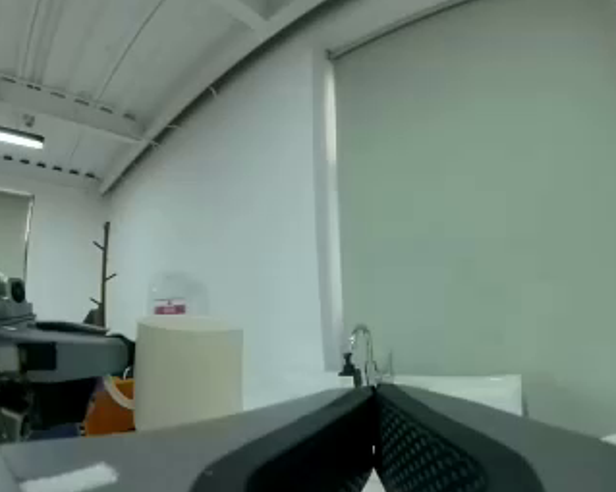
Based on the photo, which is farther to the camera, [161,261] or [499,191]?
[161,261]

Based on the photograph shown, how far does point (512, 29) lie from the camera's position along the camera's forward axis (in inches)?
41.02

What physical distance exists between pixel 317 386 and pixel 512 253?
100.3cm

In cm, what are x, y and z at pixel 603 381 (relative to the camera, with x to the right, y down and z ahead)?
(103.6, 51.3, 65.9)

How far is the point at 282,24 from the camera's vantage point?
1.681 meters

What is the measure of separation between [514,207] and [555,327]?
50.9 centimetres

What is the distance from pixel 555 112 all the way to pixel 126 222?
435.8 cm

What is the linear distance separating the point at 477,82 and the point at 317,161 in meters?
0.929

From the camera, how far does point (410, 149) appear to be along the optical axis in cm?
135.2

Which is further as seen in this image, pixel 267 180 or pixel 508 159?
pixel 267 180

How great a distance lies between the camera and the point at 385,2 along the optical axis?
1387 millimetres

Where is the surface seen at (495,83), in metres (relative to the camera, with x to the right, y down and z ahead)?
(0.850, -0.790, 1.089)

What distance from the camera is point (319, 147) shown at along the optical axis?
158.5cm

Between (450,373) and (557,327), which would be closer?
(557,327)

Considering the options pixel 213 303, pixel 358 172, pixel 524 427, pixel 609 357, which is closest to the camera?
pixel 524 427

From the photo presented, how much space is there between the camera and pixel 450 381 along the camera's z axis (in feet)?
3.179

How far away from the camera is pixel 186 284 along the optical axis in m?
2.303

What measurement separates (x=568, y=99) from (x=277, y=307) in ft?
5.843

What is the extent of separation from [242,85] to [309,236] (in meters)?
1.500

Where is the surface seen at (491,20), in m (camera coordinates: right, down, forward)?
(0.908, -1.238, 1.122)

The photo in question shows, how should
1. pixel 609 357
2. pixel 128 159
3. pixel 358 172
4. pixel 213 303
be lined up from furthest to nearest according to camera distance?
pixel 128 159 → pixel 213 303 → pixel 358 172 → pixel 609 357

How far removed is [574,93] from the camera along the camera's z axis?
32.95 inches

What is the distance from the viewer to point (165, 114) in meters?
2.791
